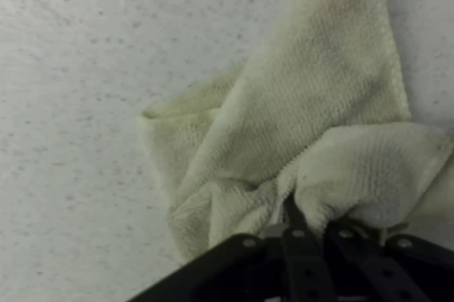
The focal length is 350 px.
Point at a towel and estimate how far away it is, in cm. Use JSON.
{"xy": [293, 126], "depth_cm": 16.3}
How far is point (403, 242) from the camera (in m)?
0.119
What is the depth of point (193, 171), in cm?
16.7
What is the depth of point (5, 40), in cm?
15.2
